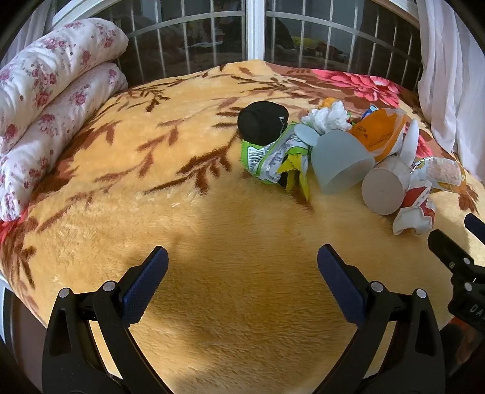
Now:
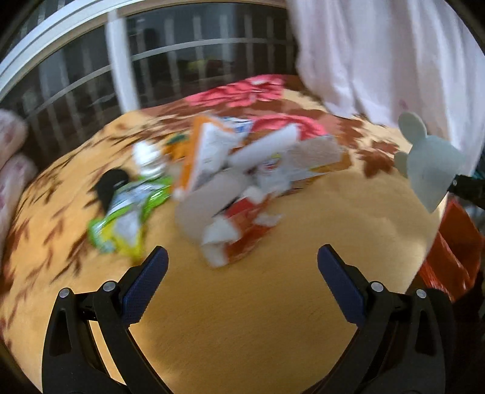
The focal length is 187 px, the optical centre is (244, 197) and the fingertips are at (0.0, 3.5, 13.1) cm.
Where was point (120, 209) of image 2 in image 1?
[303, 146]
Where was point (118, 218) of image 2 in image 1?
[302, 156]
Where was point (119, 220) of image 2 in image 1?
[304, 156]
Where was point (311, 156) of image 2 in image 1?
[442, 172]
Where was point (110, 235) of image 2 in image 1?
[293, 168]
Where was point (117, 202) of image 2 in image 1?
[297, 139]
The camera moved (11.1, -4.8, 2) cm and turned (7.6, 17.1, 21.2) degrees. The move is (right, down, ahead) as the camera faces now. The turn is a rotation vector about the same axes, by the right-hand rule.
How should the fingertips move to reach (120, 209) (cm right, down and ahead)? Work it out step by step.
In image 1: (303, 146)
Lens distortion: too large to triangulate
Estimated depth ~ 15.8 cm
Right of the camera ~ -12.4 cm
Down from the camera ~ 1.3 cm
Offset = (right, down, depth) - fingertips = (-12.4, 1.3, 15.8) - (0.0, 3.5, 13.1) = (-12.4, -2.2, 2.7) cm
Would the fingertips close on that exact spot? no
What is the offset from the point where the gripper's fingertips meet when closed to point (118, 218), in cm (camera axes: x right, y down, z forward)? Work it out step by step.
In image 1: (302, 156)
Lens distortion: too large to triangulate
Estimated depth ~ 15.1 cm
Right of the camera ~ -12.2 cm
Down from the camera ~ 2.1 cm
Offset = (right, down, depth) - fingertips = (-12.2, 2.1, 15.1) - (0.0, 3.5, 13.1) = (-12.2, -1.4, 2.0) cm
Would the fingertips close on that exact spot? no
